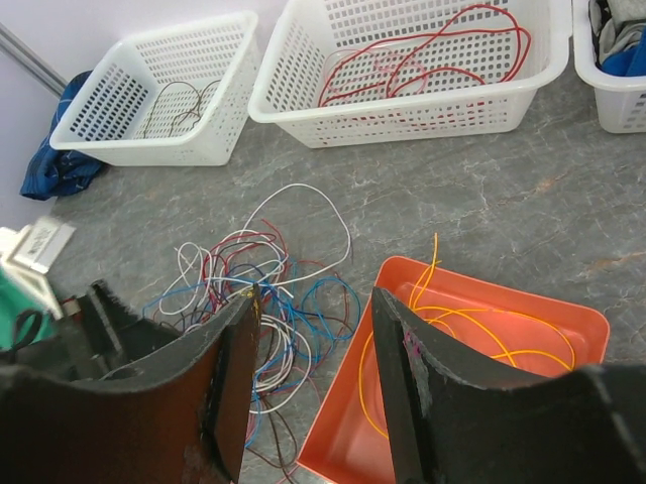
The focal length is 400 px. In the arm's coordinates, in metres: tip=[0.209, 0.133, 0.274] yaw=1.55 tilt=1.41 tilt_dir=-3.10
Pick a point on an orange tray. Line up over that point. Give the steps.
Orange tray: at (344, 451)
Spot straight below the gripper: (429, 399)
Error right in the image ≈ -0.082 m
Error up in the image ≈ -0.042 m
Image right, in the arm's axes = (cos(yaw), sin(yaw)) = (cos(1.55), sin(1.55)) = (0.021, 1.000)
Image up, in the arm's axes = (-sin(yaw), cos(yaw)) = (-1.000, 0.021)
Move = error right · image right + error up · image up = -0.082 · (0.021, 1.000) + (-0.042) · (-1.000, 0.021) = (0.040, -0.083) m
New position = tip + move = (0.209, 0.133) + (0.040, -0.083) = (0.249, 0.050) m
Length of the move = √(0.040² + (-0.083)²) = 0.092 m
Lined up before the move (within 0.02 m)? 0.092 ≥ 0.02, so no
